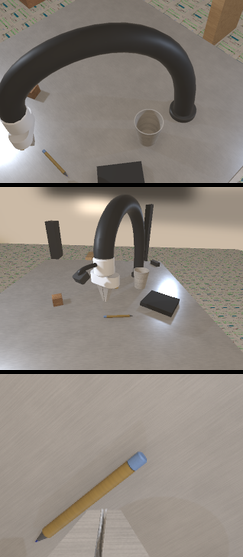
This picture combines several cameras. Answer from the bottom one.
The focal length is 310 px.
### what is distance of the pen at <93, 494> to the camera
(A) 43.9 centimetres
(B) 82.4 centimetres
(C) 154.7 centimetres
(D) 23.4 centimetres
D

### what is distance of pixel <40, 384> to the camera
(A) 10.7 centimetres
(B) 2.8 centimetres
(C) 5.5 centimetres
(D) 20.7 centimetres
D

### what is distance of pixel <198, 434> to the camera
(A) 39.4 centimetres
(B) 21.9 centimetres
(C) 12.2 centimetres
B

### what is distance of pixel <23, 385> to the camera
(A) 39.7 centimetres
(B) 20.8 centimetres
B

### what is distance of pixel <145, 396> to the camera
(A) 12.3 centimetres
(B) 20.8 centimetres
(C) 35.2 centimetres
B

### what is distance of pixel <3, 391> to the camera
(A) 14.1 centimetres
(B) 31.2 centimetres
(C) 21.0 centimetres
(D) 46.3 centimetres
C

